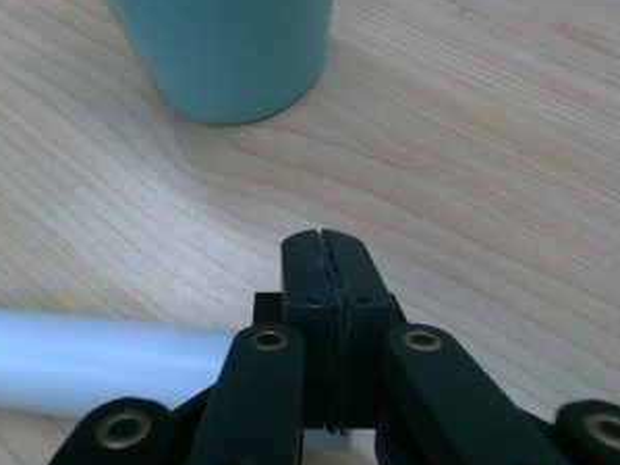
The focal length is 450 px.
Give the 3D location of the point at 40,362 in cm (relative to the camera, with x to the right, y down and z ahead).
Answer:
(-6.9, 3.3, 11.0)

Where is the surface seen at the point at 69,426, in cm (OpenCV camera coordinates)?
(-6.5, 5.2, 11.6)

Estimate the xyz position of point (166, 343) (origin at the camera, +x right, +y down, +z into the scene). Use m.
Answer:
(-0.030, 0.023, 0.093)

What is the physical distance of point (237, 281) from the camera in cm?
13.5

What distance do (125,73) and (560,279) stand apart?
0.17m

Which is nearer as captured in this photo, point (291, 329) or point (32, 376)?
point (291, 329)

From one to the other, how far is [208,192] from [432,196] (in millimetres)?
73

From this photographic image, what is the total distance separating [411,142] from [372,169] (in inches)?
0.70

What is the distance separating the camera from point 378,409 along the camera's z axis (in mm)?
79

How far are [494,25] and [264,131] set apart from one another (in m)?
0.10

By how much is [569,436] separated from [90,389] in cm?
8.5

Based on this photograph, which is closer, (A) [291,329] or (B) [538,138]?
(A) [291,329]

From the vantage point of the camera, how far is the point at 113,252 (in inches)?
5.53

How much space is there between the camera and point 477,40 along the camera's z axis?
0.18m

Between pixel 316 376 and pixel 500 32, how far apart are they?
163 mm

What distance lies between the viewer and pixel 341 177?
15.1 centimetres

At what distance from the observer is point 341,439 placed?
0.301 feet

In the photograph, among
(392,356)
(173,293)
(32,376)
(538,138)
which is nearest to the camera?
(392,356)

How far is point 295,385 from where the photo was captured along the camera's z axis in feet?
0.20

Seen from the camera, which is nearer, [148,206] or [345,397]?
[345,397]

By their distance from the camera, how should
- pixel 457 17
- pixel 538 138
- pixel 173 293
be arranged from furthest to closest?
pixel 457 17
pixel 538 138
pixel 173 293

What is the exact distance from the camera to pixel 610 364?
12.2cm

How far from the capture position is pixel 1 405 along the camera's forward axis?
4.46 inches
